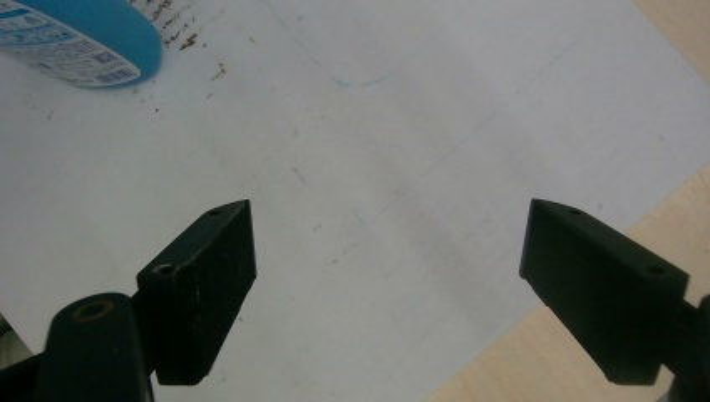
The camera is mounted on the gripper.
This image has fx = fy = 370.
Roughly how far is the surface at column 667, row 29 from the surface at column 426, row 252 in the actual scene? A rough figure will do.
About 23 centimetres, straight-line.
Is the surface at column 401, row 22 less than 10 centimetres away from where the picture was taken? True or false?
False
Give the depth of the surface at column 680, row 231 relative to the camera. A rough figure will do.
That's 25 centimetres.
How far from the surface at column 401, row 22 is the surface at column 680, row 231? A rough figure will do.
Somewhere around 25 centimetres.
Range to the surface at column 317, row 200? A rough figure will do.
Estimated at 26 centimetres.
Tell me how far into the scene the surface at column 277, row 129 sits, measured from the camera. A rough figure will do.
Maybe 27 centimetres.
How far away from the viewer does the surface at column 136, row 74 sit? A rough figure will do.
About 26 centimetres from the camera.
